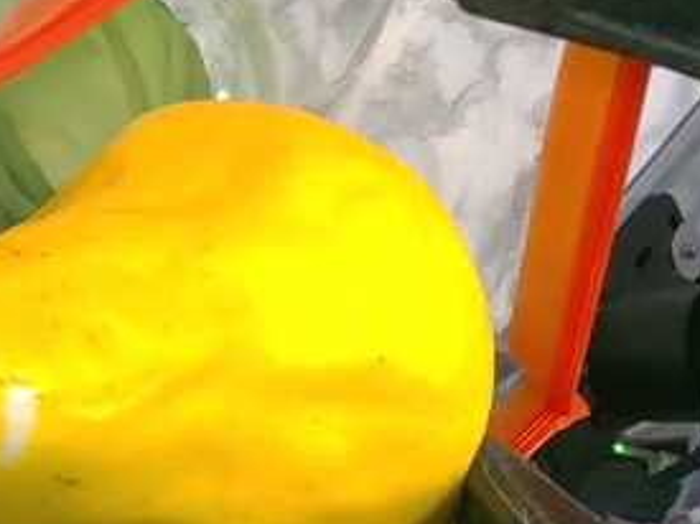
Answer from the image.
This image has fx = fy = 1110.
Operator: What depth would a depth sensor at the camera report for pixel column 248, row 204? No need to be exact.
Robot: about 11 centimetres
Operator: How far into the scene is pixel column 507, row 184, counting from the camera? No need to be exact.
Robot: about 51 centimetres
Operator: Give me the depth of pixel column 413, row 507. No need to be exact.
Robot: about 12 centimetres
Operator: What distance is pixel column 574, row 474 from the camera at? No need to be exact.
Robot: about 54 centimetres
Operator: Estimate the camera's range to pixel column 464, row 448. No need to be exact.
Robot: about 12 centimetres
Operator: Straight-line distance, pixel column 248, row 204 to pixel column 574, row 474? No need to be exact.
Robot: about 45 centimetres
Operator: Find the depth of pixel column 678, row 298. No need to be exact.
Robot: about 50 centimetres
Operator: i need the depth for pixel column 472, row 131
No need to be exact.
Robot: about 50 centimetres
